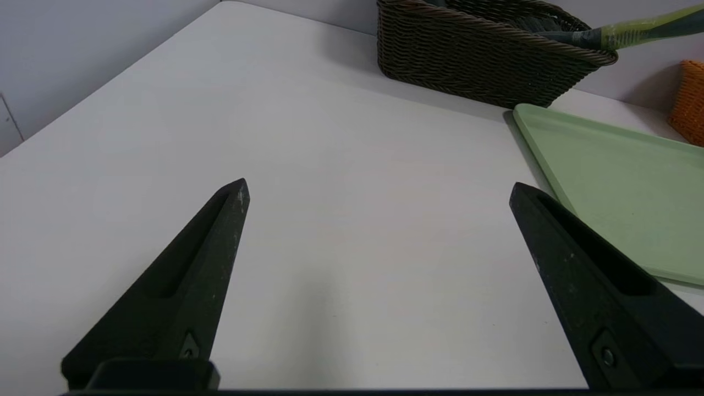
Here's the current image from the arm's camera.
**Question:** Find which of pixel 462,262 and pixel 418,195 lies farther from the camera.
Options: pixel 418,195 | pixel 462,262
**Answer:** pixel 418,195

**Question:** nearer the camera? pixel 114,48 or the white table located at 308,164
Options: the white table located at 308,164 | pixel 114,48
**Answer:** the white table located at 308,164

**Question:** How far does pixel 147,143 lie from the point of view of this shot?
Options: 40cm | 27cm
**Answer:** 27cm

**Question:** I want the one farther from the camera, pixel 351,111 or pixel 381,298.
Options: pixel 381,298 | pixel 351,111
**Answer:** pixel 351,111

